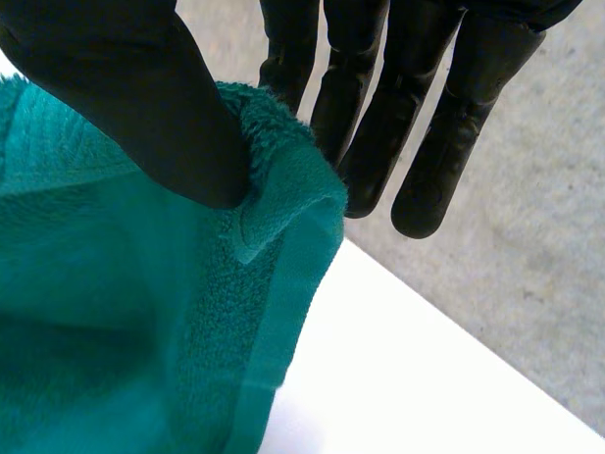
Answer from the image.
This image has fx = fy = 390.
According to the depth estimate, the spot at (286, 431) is 0.30 m from the camera.
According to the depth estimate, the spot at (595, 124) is 0.50 m from the camera.
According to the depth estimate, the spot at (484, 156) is 0.57 m from the camera.
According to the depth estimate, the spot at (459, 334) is 0.60 m from the camera.
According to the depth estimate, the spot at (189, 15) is 0.80 m from the camera.
